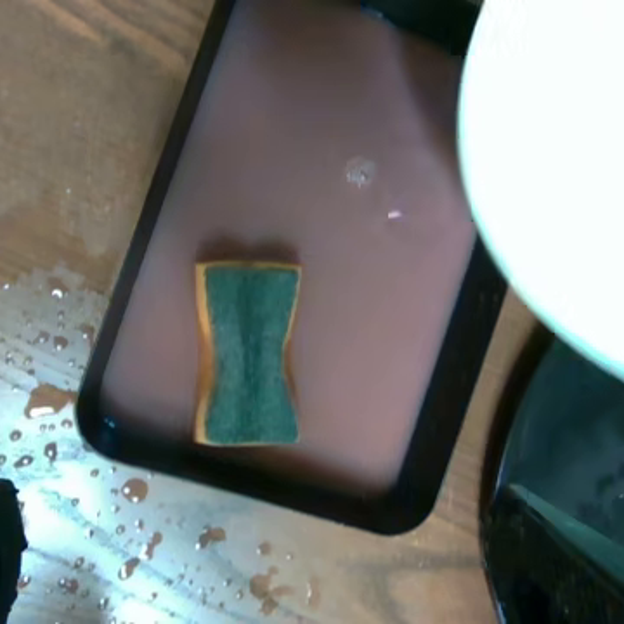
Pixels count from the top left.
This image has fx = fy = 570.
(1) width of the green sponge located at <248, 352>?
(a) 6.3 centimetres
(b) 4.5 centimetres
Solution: (b)
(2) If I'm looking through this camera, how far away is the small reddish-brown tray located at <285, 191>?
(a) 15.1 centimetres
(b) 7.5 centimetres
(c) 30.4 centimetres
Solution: (c)
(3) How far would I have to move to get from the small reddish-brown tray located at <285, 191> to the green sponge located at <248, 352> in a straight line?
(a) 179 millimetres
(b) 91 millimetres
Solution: (b)
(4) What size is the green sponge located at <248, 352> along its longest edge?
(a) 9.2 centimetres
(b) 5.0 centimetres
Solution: (a)
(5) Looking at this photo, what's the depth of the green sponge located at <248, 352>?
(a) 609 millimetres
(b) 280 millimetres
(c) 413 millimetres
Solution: (b)
